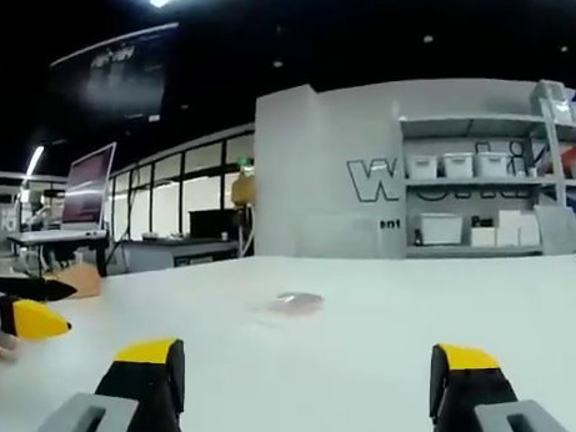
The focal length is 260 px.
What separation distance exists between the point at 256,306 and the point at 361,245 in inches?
37.96

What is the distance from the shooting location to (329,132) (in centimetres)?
292.3

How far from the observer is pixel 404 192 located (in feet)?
6.501

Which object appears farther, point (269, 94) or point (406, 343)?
point (269, 94)

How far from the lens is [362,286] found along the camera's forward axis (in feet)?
1.914

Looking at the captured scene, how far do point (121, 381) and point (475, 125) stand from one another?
280.4 cm

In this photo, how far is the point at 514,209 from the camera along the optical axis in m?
2.050

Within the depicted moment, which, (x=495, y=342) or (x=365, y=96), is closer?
(x=495, y=342)

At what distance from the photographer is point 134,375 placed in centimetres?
6.9

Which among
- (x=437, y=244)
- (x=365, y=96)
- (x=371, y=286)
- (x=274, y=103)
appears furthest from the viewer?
(x=274, y=103)

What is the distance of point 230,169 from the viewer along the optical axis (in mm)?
4102

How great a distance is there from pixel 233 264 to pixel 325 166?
212.3cm

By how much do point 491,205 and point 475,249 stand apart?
76.0 centimetres

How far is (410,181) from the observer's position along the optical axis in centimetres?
206.5

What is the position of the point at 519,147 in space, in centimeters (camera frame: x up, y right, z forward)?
(80.5, 259.3, 204.9)

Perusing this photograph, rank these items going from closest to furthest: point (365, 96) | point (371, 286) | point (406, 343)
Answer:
point (406, 343), point (371, 286), point (365, 96)

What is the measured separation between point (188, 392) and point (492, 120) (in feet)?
9.059

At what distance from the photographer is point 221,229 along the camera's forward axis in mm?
3056

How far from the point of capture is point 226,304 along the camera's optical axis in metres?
0.461

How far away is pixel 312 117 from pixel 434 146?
142.2 cm

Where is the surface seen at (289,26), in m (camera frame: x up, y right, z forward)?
(1.817, -0.008, 2.054)

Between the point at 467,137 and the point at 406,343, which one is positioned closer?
the point at 406,343

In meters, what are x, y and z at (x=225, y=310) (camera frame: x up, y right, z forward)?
(-0.162, -0.109, 0.425)
